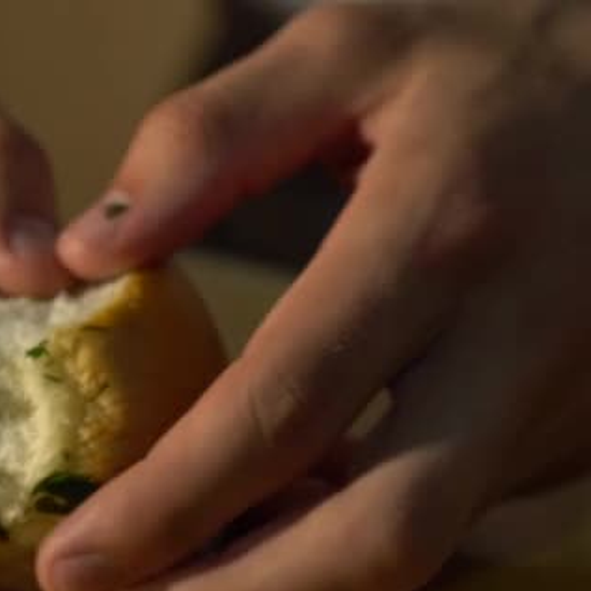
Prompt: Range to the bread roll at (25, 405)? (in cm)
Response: 42.2

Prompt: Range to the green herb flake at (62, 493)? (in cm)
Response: 40.6

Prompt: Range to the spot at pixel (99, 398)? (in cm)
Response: 40.7

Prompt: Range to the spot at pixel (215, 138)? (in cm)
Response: 42.6

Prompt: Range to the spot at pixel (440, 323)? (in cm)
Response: 40.6

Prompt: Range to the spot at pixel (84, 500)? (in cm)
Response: 40.5

